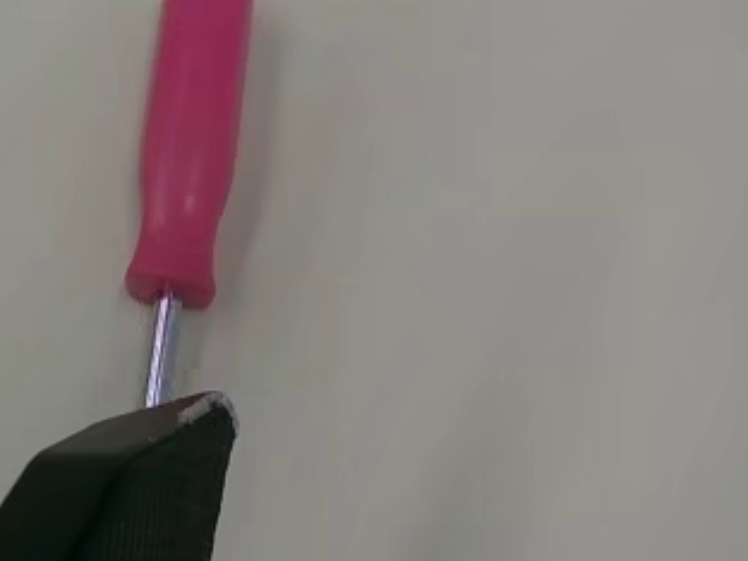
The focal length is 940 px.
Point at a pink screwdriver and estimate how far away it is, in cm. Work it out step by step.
Location: (207, 5)
Endpoints: (141, 172), (232, 183)
Apparent size = √((232 − 141)² + (183 − 172)²) = 92 px
Physical size ≈ 1.9 cm
Distance = focal length × physical size ÷ apparent size = 940 × 1.9 ÷ 92 = 19.4 cm
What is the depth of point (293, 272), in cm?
21.7
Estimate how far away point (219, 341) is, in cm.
20.6
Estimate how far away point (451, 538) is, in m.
0.21
